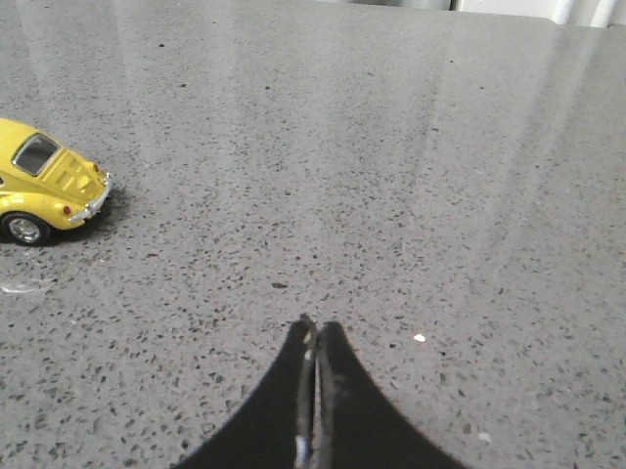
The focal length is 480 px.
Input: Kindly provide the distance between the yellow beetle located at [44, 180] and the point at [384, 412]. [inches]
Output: 6.9 inches.
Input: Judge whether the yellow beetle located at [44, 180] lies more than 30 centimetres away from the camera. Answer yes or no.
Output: No.
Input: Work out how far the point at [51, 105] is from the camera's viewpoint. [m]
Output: 0.305 metres.
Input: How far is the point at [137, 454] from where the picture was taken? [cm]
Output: 13.4 centimetres.
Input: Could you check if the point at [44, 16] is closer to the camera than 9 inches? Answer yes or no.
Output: No.
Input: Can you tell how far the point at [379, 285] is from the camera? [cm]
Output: 19.5 centimetres.
